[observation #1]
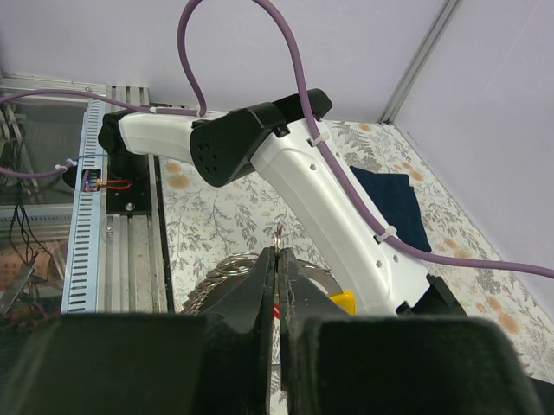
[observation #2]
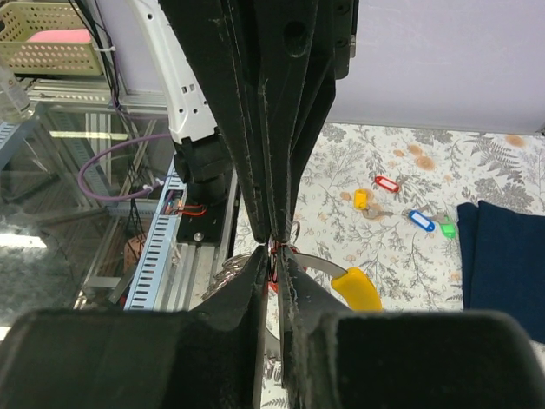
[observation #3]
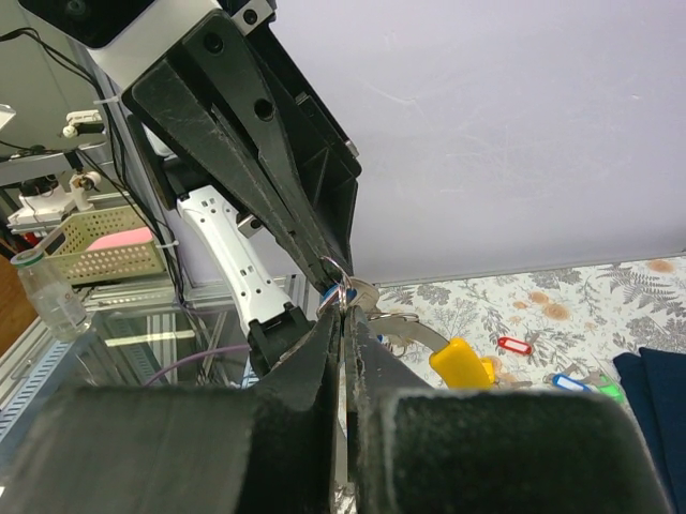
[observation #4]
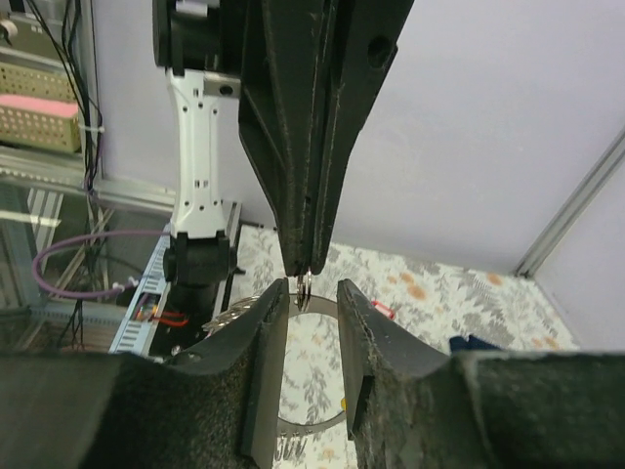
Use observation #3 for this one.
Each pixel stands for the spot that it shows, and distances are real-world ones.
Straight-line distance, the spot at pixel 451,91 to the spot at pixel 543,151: 19.8 cm.
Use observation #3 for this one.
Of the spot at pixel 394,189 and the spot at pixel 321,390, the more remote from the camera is the spot at pixel 394,189.
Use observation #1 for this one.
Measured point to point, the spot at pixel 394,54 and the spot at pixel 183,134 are 78.3 cm apart.
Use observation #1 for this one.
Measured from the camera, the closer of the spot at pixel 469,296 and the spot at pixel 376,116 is the spot at pixel 469,296.
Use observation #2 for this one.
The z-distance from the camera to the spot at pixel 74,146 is 67.9 cm.
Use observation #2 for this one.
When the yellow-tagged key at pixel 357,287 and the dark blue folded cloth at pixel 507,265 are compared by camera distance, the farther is the dark blue folded cloth.
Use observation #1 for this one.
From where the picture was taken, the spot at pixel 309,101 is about 29.2 cm away.
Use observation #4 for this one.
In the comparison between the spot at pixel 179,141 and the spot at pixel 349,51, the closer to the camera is the spot at pixel 349,51.
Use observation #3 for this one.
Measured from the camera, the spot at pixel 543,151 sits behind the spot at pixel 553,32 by 9.9 cm.
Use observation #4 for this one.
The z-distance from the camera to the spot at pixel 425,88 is 70.2 cm.
